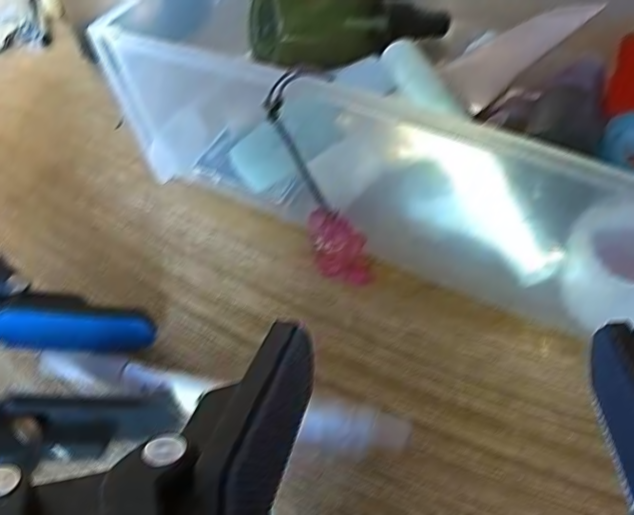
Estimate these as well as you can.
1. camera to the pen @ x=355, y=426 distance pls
16.8 centimeters
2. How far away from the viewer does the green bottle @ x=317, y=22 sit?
22.2 centimeters
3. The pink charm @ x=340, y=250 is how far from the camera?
19.2 centimeters
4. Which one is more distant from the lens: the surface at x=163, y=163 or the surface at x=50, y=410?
the surface at x=163, y=163
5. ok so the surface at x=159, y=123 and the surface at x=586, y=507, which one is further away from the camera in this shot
the surface at x=159, y=123
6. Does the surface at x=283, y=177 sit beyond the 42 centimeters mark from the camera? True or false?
false
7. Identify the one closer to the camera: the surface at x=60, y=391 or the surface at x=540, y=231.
the surface at x=540, y=231
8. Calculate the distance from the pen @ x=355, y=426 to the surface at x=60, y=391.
10.7 centimeters
